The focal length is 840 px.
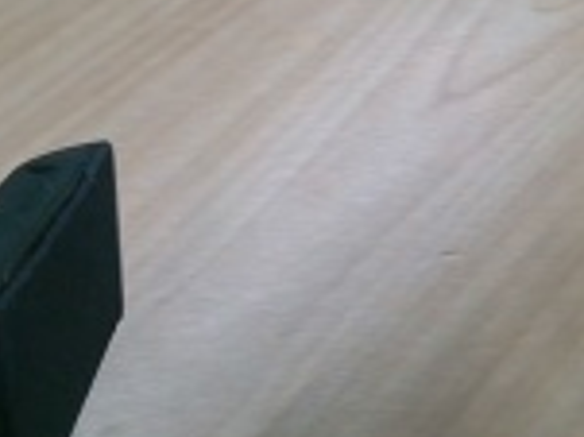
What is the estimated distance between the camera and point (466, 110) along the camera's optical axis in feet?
0.515

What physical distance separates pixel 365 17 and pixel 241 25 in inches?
1.01

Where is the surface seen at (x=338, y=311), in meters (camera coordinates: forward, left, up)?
(0.138, -0.008, -0.015)

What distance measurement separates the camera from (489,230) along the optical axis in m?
0.144

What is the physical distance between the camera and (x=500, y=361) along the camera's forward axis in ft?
0.432

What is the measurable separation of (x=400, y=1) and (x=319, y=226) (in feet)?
0.185

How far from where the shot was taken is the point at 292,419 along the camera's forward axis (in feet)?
0.425

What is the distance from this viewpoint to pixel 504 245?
0.142 metres

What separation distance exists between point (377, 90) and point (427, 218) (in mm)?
30

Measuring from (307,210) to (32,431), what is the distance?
0.080 metres

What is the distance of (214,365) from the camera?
0.135m

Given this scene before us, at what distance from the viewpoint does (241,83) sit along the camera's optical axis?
0.164 m

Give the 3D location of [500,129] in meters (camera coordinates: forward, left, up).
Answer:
(0.154, -0.039, 0.017)

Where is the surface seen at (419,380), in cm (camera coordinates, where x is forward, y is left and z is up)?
(13.1, -2.0, -2.5)

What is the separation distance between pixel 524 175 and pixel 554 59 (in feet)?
0.093

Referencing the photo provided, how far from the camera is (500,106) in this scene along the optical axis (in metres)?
0.157

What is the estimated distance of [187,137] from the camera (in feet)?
0.520

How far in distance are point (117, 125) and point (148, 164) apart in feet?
0.038
